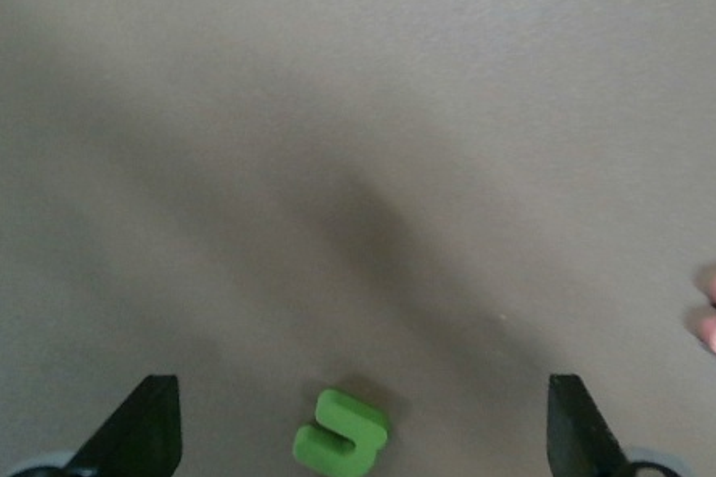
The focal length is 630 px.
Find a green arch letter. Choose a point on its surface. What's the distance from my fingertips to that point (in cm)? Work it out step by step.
Where the fingertips would meet: pixel (365, 388), depth ≈ 16.4 cm
Green arch letter: pixel (339, 434), depth ≈ 20.0 cm
Forward = object depth - fingertip depth = 20.0 - 16.4 = 3.6 cm
Right of the fingertips ≈ -1.1 cm
Down from the fingertips ≈ 2.9 cm
Distance = √(forward² + right² + down²) = √(3.6² + (-1.1)² + 2.9²) = 4.8 cm
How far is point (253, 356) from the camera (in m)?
0.19
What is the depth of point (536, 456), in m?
0.20
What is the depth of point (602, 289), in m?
0.19
